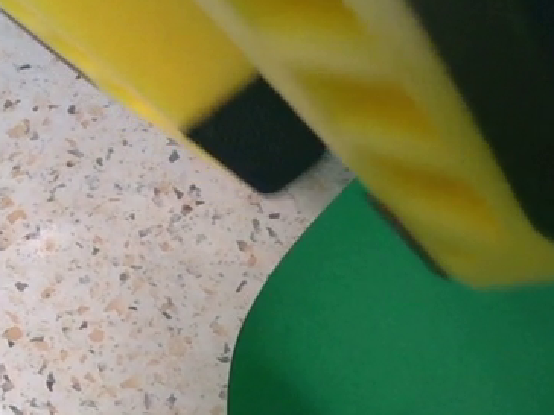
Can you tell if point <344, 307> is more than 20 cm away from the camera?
No

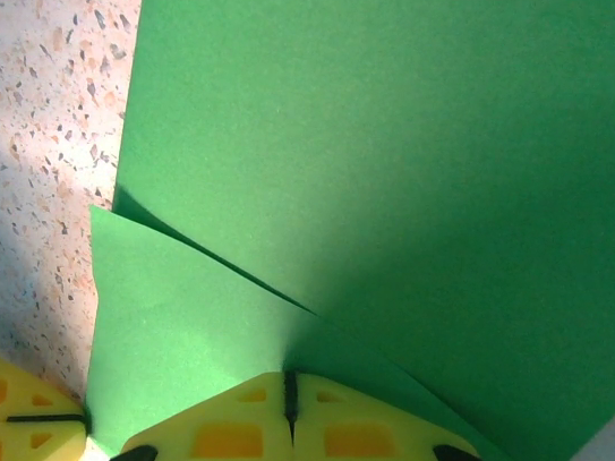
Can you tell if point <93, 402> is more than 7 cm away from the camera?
Yes

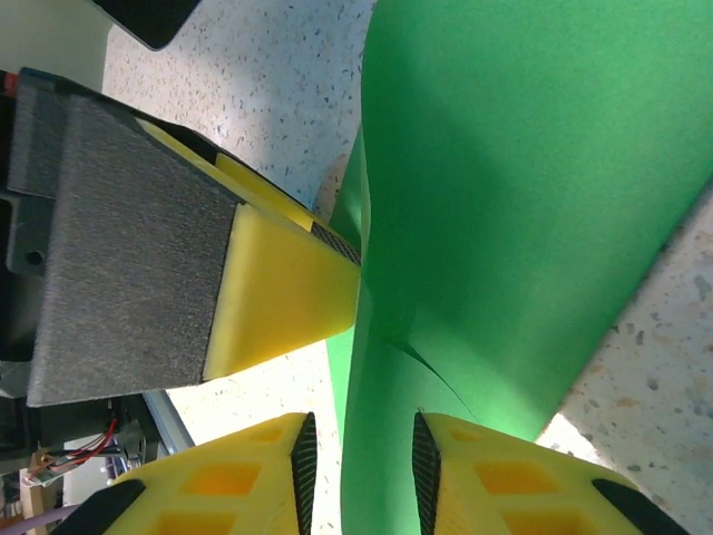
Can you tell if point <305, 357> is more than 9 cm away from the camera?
Yes

